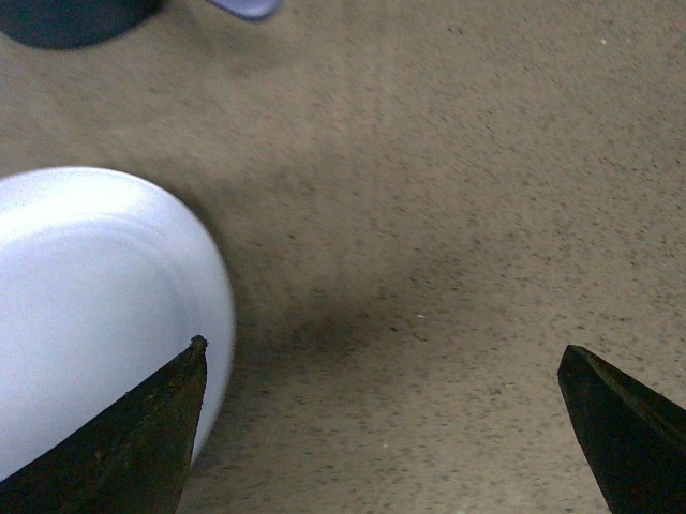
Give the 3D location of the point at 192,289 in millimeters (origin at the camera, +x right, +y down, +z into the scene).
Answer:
(-85, 15, 241)

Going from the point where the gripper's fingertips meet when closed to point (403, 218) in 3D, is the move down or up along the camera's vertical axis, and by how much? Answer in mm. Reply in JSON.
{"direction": "up", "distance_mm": 50}

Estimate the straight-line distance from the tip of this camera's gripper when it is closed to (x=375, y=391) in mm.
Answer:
143

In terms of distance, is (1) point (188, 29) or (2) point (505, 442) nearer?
(2) point (505, 442)

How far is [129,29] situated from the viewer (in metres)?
0.353

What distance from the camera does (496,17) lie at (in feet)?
1.129

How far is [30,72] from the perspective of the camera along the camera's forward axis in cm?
34.2

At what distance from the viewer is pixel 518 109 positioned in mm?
303

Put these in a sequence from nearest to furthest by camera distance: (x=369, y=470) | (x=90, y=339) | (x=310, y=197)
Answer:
(x=369, y=470), (x=90, y=339), (x=310, y=197)

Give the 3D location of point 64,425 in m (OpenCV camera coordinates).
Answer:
(-0.149, 0.088, 0.226)

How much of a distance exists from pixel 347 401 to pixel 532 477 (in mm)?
102

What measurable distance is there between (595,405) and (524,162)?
0.760ft

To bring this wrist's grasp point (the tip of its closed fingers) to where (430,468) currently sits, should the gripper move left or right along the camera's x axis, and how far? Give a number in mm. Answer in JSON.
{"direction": "right", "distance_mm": 37}

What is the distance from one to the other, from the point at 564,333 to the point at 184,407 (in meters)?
0.223

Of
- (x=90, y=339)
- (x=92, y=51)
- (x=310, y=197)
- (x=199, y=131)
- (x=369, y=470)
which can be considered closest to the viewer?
(x=369, y=470)

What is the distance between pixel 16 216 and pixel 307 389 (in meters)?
0.205

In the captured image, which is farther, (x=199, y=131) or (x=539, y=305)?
(x=199, y=131)

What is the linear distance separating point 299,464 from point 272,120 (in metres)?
0.230

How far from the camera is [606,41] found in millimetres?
325

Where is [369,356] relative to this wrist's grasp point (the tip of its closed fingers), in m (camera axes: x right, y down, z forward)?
(0.007, 0.031, 0.141)

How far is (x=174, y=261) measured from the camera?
0.820 feet

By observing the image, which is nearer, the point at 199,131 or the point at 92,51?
the point at 199,131

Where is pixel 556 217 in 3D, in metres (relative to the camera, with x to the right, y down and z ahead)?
(0.135, -0.028, 0.270)

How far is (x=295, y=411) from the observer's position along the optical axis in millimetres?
232

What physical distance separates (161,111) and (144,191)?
0.091 m

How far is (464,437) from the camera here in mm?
225

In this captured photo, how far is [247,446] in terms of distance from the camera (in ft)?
0.744
